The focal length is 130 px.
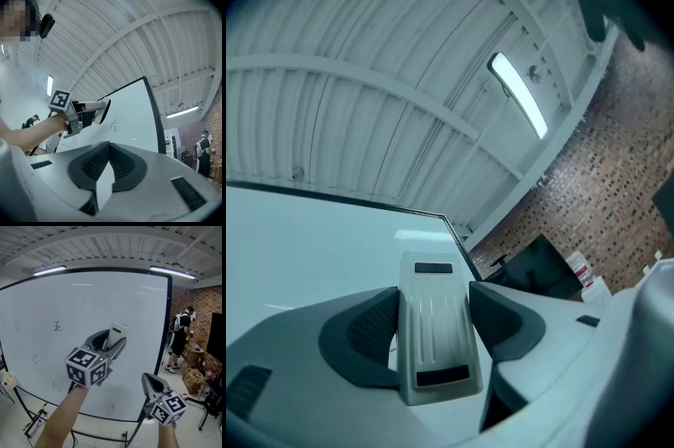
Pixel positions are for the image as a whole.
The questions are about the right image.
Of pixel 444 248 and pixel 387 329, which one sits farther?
pixel 444 248

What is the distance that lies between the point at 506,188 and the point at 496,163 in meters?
0.673

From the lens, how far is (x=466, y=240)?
2.961m

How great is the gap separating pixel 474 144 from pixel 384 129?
96.0 centimetres

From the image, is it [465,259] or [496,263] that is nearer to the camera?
[465,259]

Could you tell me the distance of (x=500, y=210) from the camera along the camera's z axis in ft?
8.112

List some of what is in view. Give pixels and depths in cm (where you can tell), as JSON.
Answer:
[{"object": "board", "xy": [257, 254]}, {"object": "eraser", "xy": [435, 309], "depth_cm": 8.0}]

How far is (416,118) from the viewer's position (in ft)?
3.388

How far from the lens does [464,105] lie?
1109 millimetres

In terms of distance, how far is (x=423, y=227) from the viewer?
0.292 metres

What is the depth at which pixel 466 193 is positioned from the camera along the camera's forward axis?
216.3cm

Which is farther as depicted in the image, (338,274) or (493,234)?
(493,234)

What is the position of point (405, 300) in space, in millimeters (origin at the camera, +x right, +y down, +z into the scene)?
(-30, 53, 80)

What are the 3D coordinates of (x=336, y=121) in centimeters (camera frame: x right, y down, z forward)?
(-92.0, -87.9, 69.3)

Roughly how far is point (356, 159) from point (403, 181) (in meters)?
0.587

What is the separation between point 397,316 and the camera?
0.078 metres

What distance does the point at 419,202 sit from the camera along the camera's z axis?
186.3cm

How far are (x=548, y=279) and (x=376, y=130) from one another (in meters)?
2.192
